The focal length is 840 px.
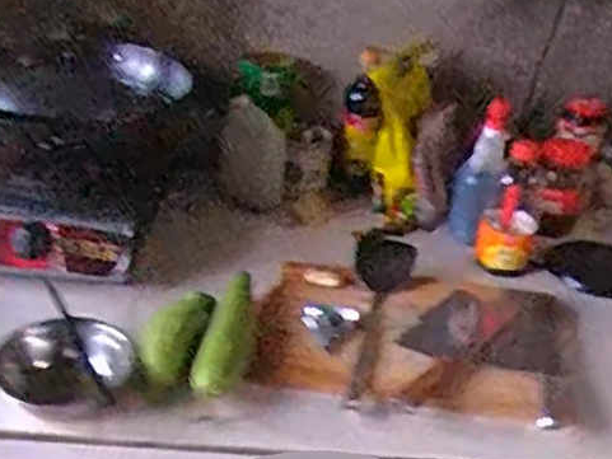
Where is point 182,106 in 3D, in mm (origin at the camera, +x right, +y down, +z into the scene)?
(-216, -216, 1468)

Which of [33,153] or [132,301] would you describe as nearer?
[132,301]

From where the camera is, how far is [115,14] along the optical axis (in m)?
1.364

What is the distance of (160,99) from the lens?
143.0 centimetres

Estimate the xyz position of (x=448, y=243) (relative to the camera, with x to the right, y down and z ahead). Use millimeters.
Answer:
(236, 23, 1399)

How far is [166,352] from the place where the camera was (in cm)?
110.7

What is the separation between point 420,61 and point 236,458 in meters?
0.769

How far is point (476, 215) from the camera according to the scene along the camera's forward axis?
1.405 m

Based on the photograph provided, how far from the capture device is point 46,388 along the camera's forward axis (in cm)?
103.8

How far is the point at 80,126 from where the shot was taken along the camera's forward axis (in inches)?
53.51

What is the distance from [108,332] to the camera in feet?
3.429

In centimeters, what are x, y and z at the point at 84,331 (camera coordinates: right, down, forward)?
(-27.6, 12.7, 105.4)

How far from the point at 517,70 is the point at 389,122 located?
0.257 metres

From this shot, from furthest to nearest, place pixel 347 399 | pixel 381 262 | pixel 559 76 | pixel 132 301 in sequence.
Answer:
1. pixel 559 76
2. pixel 381 262
3. pixel 132 301
4. pixel 347 399

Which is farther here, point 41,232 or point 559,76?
point 559,76

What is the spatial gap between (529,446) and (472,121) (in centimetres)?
67.1

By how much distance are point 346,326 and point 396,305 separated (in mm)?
105

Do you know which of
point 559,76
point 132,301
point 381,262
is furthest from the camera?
point 559,76

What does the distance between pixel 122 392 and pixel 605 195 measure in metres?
0.927

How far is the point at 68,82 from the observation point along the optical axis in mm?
1256

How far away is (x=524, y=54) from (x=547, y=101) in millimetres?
116

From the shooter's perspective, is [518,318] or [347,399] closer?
[347,399]

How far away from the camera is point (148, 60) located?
1.376 meters
